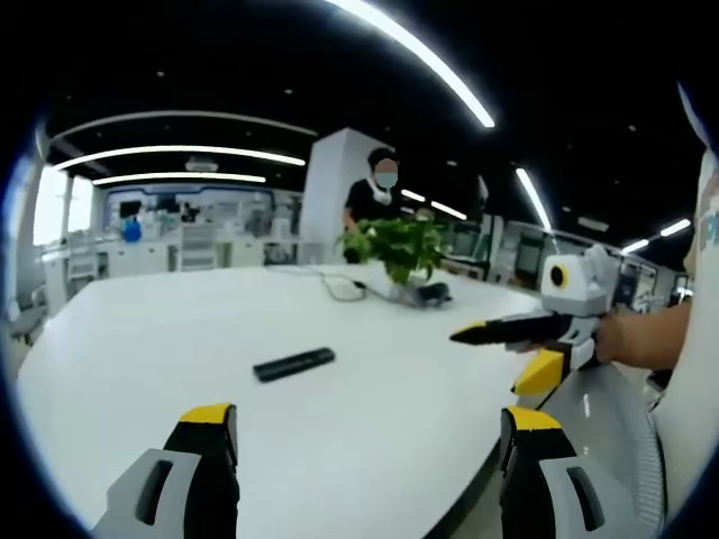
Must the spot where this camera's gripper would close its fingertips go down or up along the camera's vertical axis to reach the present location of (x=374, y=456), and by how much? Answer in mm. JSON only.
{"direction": "down", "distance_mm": 142}

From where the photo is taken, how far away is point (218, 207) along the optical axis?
11.497ft

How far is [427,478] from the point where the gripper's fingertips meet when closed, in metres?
0.18

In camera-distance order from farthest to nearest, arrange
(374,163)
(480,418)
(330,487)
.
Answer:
(374,163) → (480,418) → (330,487)

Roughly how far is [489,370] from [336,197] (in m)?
2.97

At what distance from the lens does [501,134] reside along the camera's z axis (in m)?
2.50

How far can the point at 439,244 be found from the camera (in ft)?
2.65

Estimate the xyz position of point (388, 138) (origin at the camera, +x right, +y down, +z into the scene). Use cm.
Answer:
(27.8, -248.9, 335.5)

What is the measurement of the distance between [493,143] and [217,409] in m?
4.08

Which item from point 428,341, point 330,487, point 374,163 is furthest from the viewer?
point 374,163

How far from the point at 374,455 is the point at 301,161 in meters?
4.59

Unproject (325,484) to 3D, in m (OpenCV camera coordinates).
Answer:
(-0.047, 0.198, 0.178)

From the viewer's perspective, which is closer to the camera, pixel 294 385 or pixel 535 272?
pixel 294 385

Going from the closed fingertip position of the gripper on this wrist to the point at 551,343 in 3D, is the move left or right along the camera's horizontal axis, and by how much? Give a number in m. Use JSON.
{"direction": "right", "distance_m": 0.155}

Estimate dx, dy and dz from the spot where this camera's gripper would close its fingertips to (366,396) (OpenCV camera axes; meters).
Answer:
(-0.004, 0.113, 0.211)

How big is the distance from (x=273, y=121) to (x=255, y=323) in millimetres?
3890

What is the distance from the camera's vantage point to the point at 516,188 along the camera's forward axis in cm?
341.9

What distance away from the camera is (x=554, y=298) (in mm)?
208

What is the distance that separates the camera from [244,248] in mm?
2449

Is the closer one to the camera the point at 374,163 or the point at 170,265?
the point at 374,163

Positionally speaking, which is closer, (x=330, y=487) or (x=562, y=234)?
(x=330, y=487)

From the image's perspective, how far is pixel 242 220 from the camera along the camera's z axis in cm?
350.4

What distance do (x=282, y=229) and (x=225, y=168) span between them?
1.98 meters

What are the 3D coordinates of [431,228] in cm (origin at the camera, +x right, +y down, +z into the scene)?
(22.4, -22.5, 84.1)

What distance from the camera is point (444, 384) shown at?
0.38 metres

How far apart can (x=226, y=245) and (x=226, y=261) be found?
18.2 centimetres

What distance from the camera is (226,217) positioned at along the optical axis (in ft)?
11.76
